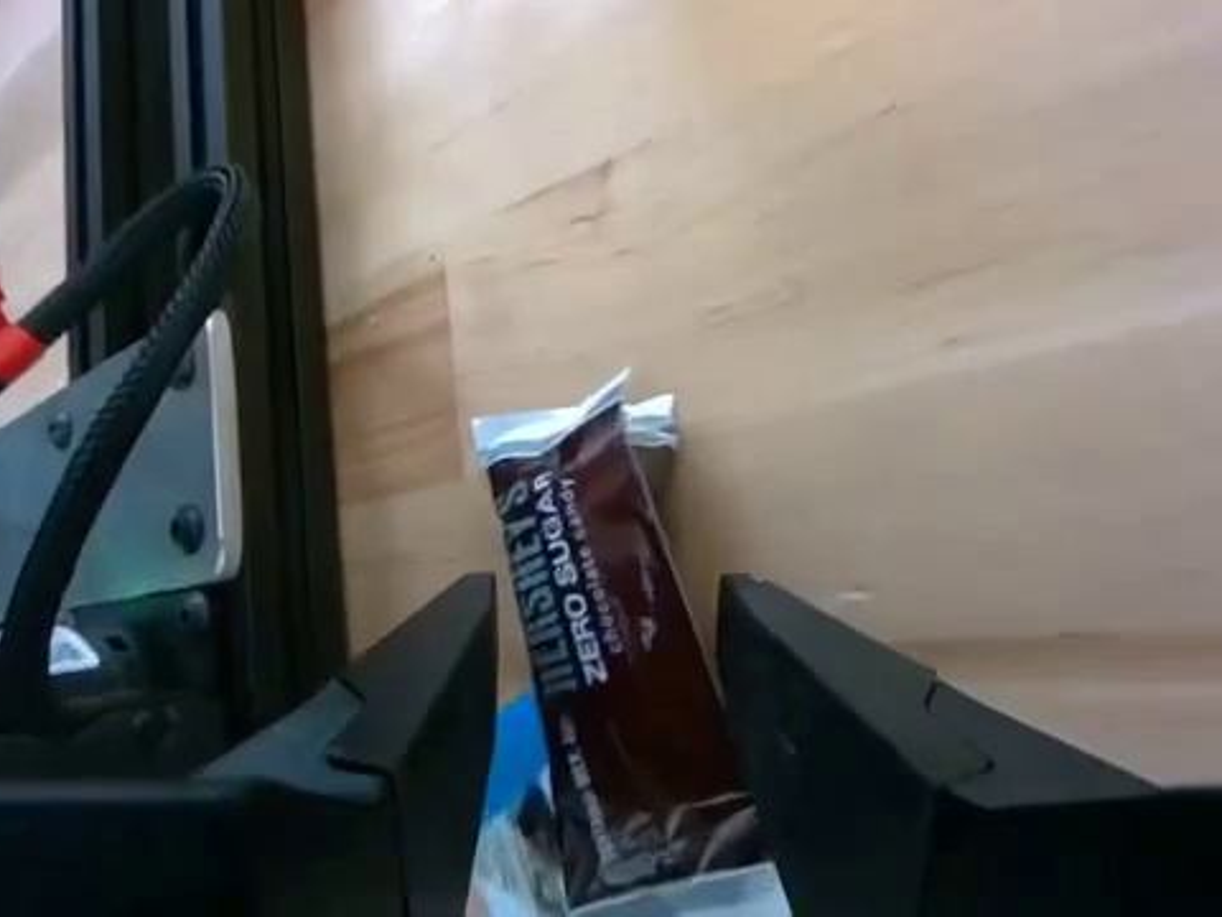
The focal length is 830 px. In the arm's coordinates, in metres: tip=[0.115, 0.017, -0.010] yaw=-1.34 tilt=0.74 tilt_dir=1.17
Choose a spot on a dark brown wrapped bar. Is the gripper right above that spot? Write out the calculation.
Dark brown wrapped bar: pixel (591, 612)
Spot straight below the gripper: (613, 609)
Offset right in the image ≈ -0.002 m
Offset up in the image ≈ -0.001 m
Image right, in the arm's axes = (cos(yaw), sin(yaw)) = (cos(-1.34), sin(-1.34)) = (0.229, -0.973)
Image up, in the arm's axes = (-sin(yaw), cos(yaw)) = (0.973, 0.229)
Move = offset right × image right + offset up × image up = -0.002 × (0.229, -0.973) + (-0.001) × (0.973, 0.229) = (-0.001, 0.002) m
Target = tip + move = (0.115, 0.017) + (-0.001, 0.002) = (0.114, 0.019) m
Length of the move = √((-0.001)² + 0.002²) = 0.002 m
Lined up (within 0.02 m)? 0.002 < 0.02, so yes
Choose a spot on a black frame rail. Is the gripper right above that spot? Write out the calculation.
Black frame rail: pixel (266, 383)
Spot straight below the gripper: (613, 609)
Offset right in the image ≈ -0.072 m
Offset up in the image ≈ 0.038 m
Image right, in the arm's axes = (cos(yaw), sin(yaw)) = (cos(-1.34), sin(-1.34)) = (0.229, -0.973)
Image up, in the arm's axes = (-sin(yaw), cos(yaw)) = (0.973, 0.229)
Move = offset right × image right + offset up × image up = -0.072 × (0.229, -0.973) + 0.038 × (0.973, 0.229) = (0.020, 0.079) m
Target = tip + move = (0.115, 0.017) + (0.020, 0.079) = (0.135, 0.096) m
Length of the move = √(0.020² + 0.079²) = 0.081 m
Lined up (within 0.02 m)? 0.081 ≥ 0.02, so no
